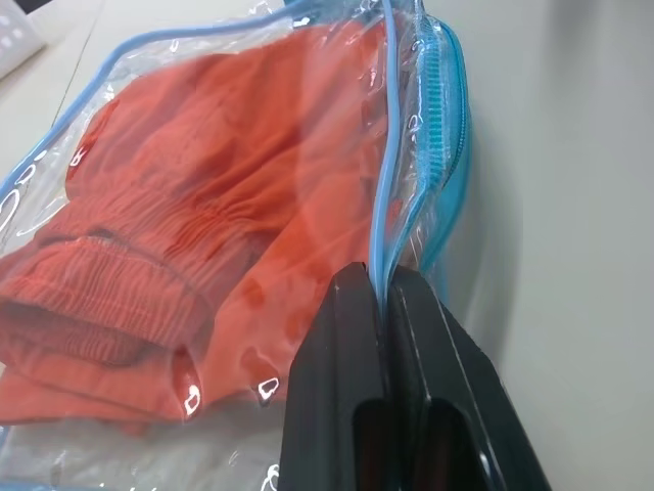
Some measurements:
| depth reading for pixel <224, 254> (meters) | 0.14 |
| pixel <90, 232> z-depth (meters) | 0.15 |
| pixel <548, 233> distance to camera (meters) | 0.14 |
